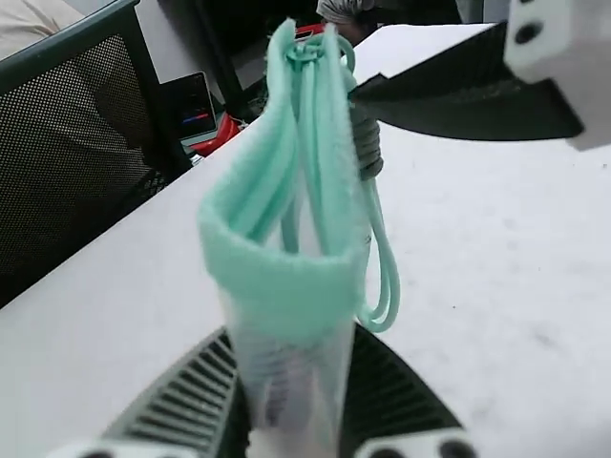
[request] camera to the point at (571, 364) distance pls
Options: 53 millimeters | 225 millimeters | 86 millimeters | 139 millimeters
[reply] 225 millimeters
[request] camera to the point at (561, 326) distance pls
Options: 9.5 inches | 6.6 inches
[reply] 9.5 inches
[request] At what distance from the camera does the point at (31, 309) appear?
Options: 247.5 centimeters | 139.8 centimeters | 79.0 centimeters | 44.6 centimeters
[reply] 44.6 centimeters
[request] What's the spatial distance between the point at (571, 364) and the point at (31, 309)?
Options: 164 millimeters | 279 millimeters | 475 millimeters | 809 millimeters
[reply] 475 millimeters
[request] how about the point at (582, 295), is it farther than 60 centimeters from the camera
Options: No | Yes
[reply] No
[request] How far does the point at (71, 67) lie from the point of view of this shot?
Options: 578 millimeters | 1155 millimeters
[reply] 578 millimeters
